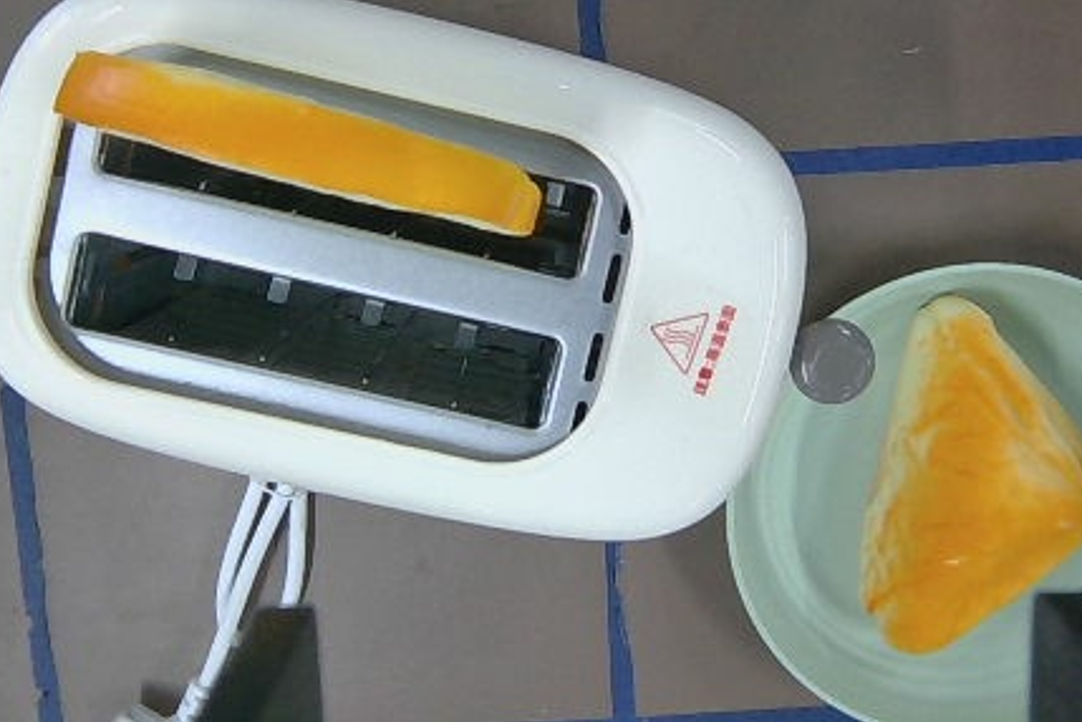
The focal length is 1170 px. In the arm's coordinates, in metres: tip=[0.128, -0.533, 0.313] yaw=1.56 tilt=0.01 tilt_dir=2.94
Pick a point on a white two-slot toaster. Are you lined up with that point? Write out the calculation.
White two-slot toaster: at (571, 377)
Where the gripper would land: (626, 375)
Error right in the picture ≈ -0.015 m
Error up in the picture ≈ -0.001 m
Picture right, in the arm's axes = (cos(yaw), sin(yaw)) = (cos(1.56), sin(1.56)) = (0.011, 1.000)
Picture up, in the arm's axes = (-sin(yaw), cos(yaw)) = (-1.000, 0.011)
Move = error right × picture right + error up × picture up = -0.015 × (0.011, 1.000) + (-0.001) × (-1.000, 0.011) = (0.001, -0.015) m
Goal = tip + move = (0.128, -0.533) + (0.001, -0.015) = (0.129, -0.548) m
Length of the move = √(0.001² + (-0.015)²) = 0.015 m
Lined up (within 0.02 m)? 0.015 < 0.02, so yes
